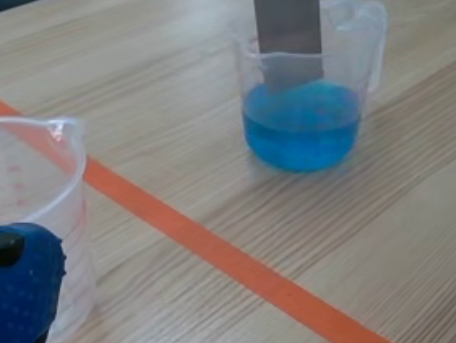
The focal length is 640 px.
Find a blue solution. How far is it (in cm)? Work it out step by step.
Pixel: (302, 129)
Edge pixels: (244, 125), (357, 125)
Size in the image = 357 - 244 = 113 px
Real size ≈ 7.3 cm
Distance = focal length · real size / size in the image = 640 · 7.3 / 113 = 41.3 cm
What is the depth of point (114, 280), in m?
0.346
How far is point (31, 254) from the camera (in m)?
0.101
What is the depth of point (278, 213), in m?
0.391
